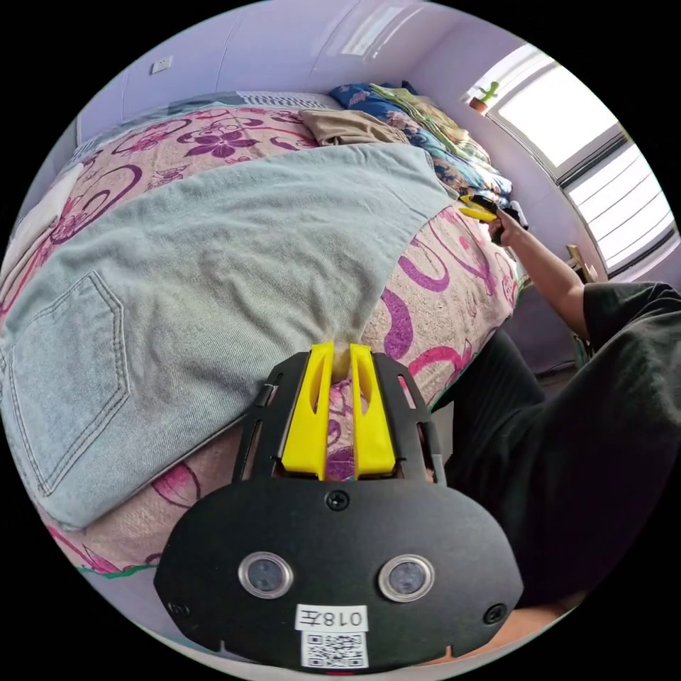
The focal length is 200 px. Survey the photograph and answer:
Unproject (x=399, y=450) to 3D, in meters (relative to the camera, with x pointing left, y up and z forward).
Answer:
(-0.021, -0.038, 0.065)

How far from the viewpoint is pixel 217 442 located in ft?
0.437

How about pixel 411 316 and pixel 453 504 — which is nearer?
pixel 453 504

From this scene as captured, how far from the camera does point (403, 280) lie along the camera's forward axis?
0.277 metres

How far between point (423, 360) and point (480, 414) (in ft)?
0.784

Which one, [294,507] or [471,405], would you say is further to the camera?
[471,405]

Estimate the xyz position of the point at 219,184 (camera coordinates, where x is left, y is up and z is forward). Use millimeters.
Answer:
(126, 165, 139)

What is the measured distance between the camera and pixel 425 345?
265mm

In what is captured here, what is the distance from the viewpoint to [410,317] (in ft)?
0.849

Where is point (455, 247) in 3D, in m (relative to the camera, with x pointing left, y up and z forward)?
(-0.280, 0.243, 0.410)

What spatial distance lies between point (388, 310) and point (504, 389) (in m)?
0.341

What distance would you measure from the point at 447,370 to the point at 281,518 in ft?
1.046

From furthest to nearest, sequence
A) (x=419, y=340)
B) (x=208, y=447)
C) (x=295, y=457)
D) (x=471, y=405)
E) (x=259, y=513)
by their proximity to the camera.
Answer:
(x=471, y=405)
(x=419, y=340)
(x=208, y=447)
(x=295, y=457)
(x=259, y=513)

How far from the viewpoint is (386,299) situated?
0.249 meters

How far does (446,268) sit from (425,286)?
107 mm

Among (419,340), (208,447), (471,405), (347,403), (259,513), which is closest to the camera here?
(259,513)

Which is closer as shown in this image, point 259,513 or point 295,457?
point 259,513

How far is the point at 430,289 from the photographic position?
0.299 metres

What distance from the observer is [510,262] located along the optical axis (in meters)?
0.611

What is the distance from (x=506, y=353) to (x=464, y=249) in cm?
29.0

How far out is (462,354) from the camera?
332 millimetres

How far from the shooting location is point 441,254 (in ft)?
1.188

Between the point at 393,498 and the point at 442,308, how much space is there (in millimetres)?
312
